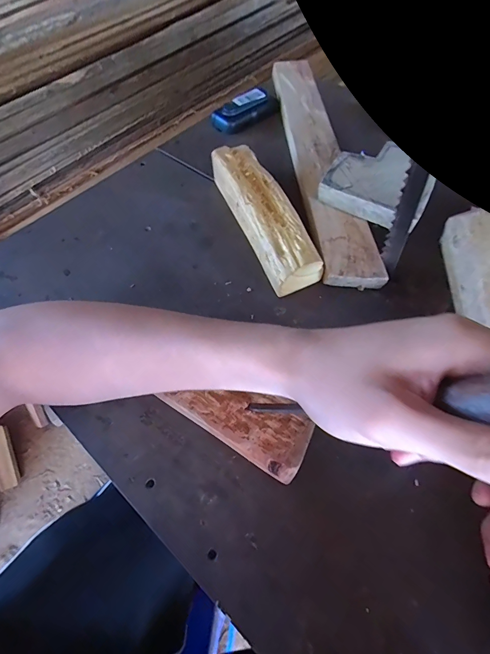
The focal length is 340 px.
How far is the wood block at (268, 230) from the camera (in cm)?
39.4
